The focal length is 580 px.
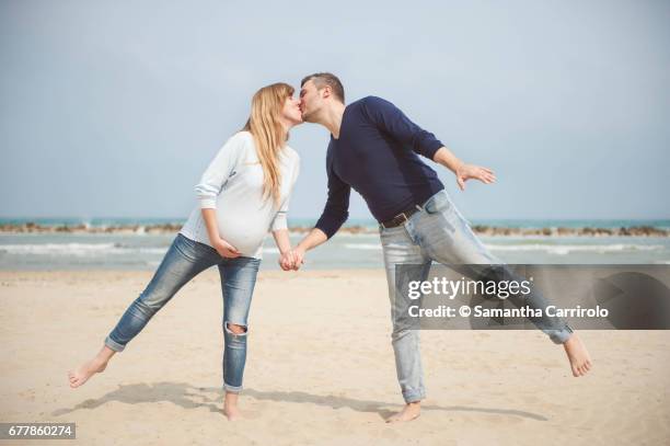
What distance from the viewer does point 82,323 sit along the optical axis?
8.32 meters

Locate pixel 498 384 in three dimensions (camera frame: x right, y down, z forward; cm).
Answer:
(149, 146, 523)

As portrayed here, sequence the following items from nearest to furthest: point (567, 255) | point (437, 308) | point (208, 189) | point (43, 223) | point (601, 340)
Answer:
point (208, 189) → point (601, 340) → point (437, 308) → point (567, 255) → point (43, 223)

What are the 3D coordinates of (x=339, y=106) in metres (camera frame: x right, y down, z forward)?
(0.03, -0.82, 4.08)

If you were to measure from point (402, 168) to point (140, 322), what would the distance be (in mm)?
2078

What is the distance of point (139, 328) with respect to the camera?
13.1 ft

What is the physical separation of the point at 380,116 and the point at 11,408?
3491mm

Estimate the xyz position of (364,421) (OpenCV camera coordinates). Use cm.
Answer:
(21, 144, 417)

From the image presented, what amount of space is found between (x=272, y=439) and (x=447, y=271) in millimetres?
11216

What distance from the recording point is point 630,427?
3957 millimetres

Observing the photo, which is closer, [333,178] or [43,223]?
[333,178]

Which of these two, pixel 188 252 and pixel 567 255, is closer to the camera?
pixel 188 252

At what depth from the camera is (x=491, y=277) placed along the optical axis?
3.70 m

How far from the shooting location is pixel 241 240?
3852mm

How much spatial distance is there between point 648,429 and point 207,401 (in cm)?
327

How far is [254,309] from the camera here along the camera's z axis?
982 centimetres

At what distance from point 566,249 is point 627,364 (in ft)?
80.3

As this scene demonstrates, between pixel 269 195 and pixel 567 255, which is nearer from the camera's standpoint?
pixel 269 195

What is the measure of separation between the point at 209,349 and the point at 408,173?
3.95 meters

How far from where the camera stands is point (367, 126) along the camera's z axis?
3.90 m

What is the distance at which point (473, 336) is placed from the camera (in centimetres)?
753

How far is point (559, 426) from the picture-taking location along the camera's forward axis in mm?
3969

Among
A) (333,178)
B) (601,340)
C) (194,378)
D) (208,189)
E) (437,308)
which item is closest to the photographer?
(208,189)
